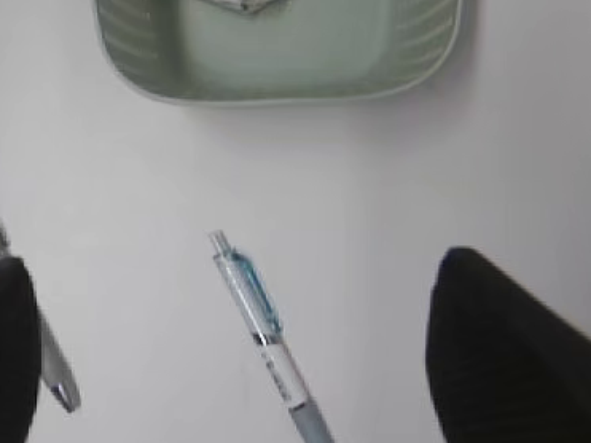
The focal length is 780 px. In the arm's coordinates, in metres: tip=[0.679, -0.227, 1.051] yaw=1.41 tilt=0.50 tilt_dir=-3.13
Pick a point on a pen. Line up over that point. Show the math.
Pen: pixel (238, 273)
Spot straight below the gripper: (273, 234)
Gap right in the picture ≈ -0.018 m
Gap up in the picture ≈ -0.019 m
Picture right, in the arm's axes = (cos(yaw), sin(yaw)) = (cos(1.41), sin(1.41)) = (0.160, 0.987)
Picture up, in the arm's axes = (-sin(yaw), cos(yaw)) = (-0.987, 0.160)
Move = gap right * picture right + gap up * picture up = -0.018 * (0.160, 0.987) + (-0.019) * (-0.987, 0.160) = (0.016, -0.021) m
Goal = tip + move = (0.679, -0.227) + (0.016, -0.021) = (0.695, -0.248) m
Distance to move = sqrt(0.016^2 + (-0.021)^2) = 0.026 m
Lined up to begin with (within 0.02 m)? 0.026 >= 0.02, so no
